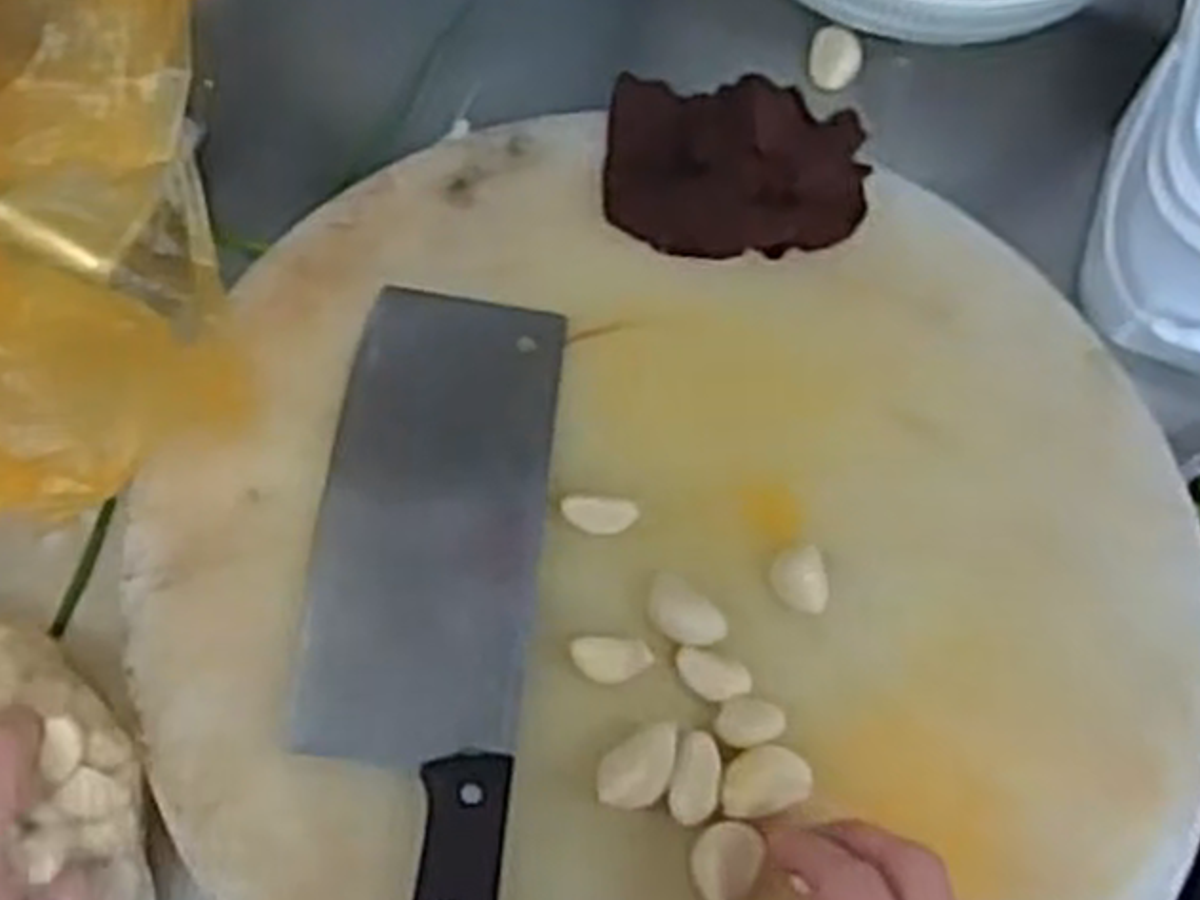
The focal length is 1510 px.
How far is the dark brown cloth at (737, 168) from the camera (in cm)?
63.5
